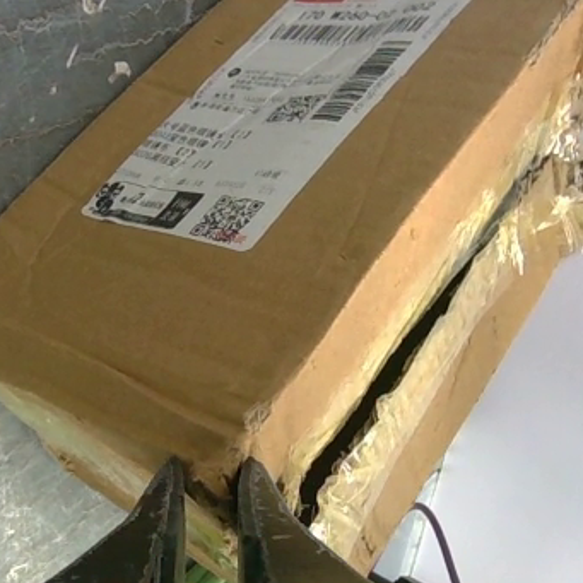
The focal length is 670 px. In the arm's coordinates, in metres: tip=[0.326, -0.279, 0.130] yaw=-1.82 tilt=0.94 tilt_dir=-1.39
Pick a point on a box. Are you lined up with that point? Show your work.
Box: pixel (212, 325)
Going straight down, the gripper lands at: (41, 392)
Error right in the image ≈ 0.016 m
Error up in the image ≈ 0.027 m
Image right, in the arm's axes = (cos(yaw), sin(yaw)) = (cos(-1.82), sin(-1.82)) = (-0.247, -0.969)
Image up, in the arm's axes = (-sin(yaw), cos(yaw)) = (0.969, -0.247)
Move = error right × image right + error up × image up = 0.016 × (-0.247, -0.969) + 0.027 × (0.969, -0.247) = (0.022, -0.022) m
Target = tip + move = (0.326, -0.279) + (0.022, -0.022) = (0.348, -0.301) m
Length of the move = √(0.022² + (-0.022)²) = 0.031 m
Lined up (within 0.02 m)? 0.031 ≥ 0.02, so no
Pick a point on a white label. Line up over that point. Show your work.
White label: pixel (216, 173)
Going straight down, the gripper lands at: (41, 392)
Error right in the image ≈ 0.059 m
Error up in the image ≈ 0.049 m
Image right, in the arm's axes = (cos(yaw), sin(yaw)) = (cos(-1.82), sin(-1.82)) = (-0.247, -0.969)
Image up, in the arm's axes = (-sin(yaw), cos(yaw)) = (0.969, -0.247)
Move = error right × image right + error up × image up = 0.059 × (-0.247, -0.969) + 0.049 × (0.969, -0.247) = (0.033, -0.069) m
Target = tip + move = (0.326, -0.279) + (0.033, -0.069) = (0.359, -0.348) m
Length of the move = √(0.033² + (-0.069)²) = 0.076 m
Lined up before the move (within 0.02 m)? 0.076 ≥ 0.02, so no
